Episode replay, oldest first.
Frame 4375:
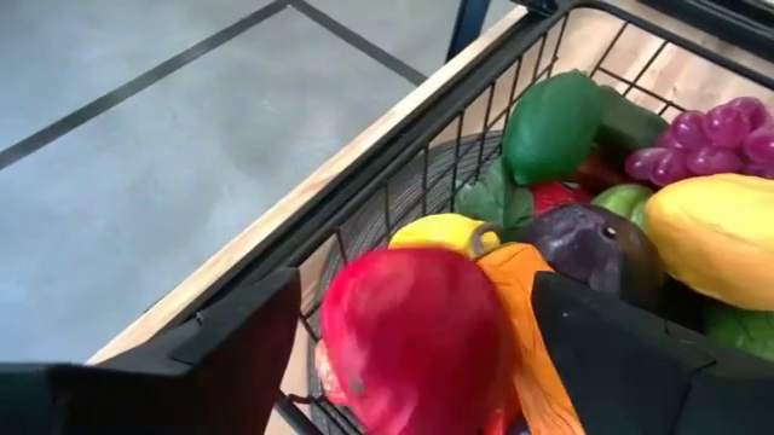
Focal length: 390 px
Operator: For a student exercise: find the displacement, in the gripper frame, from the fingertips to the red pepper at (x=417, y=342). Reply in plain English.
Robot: It needs 0.2 centimeters to the left, 1.5 centimeters down and 0.4 centimeters back.
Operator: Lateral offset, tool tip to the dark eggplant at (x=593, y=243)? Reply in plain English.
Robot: Maybe 7.9 centimeters to the right.
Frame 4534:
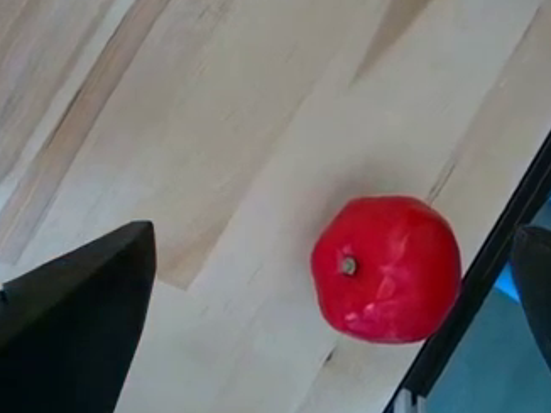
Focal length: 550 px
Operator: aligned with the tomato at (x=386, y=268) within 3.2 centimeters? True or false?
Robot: false
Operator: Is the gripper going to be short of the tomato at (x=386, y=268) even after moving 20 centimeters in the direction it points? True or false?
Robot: false
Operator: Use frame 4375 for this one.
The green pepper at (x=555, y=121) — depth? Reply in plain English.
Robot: It's about 22.0 centimeters away.
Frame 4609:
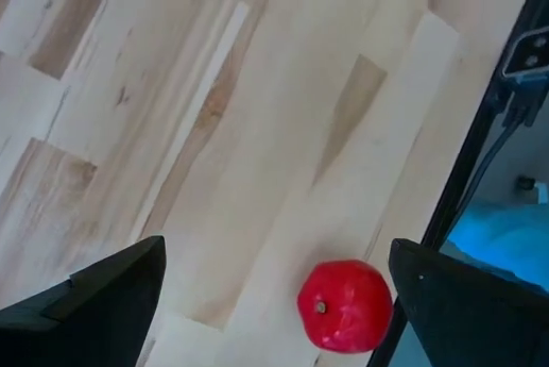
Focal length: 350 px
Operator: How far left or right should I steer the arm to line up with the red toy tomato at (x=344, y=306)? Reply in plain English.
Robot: Just about 5.0 centimeters to the right.
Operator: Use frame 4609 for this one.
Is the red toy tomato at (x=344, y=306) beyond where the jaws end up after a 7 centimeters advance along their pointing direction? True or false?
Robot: true
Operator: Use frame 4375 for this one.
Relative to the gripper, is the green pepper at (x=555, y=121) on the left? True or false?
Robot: false
